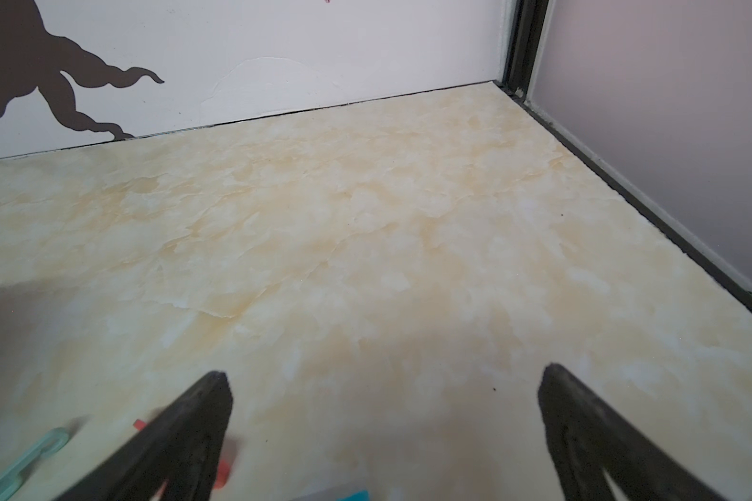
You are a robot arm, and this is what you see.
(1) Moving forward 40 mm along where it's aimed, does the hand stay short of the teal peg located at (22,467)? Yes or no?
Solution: no
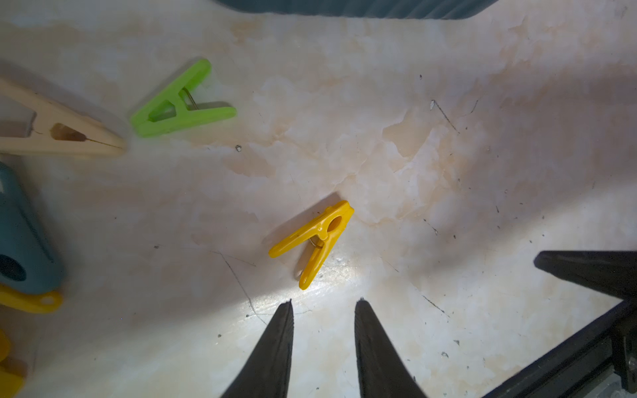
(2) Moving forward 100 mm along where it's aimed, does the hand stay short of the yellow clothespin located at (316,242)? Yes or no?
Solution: no
